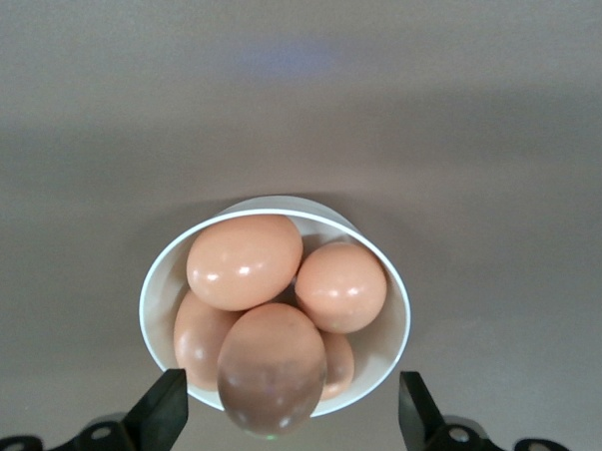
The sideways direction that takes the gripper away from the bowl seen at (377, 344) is left.
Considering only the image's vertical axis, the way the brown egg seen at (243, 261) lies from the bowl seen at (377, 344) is up.
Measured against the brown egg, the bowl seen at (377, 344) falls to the right in the image.
